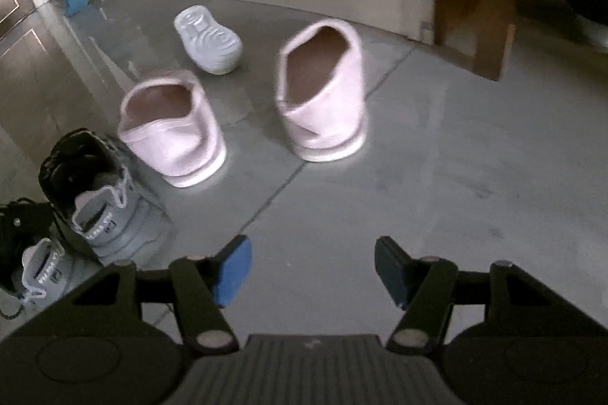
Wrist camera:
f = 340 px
If this photo were flipped top to bottom, would the sneaker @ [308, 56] appear to the right or left of the white shoe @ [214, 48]?
right
If a person has spotted the white shoe, is looking leftward in the picture the right advice for finding the sneaker?
no
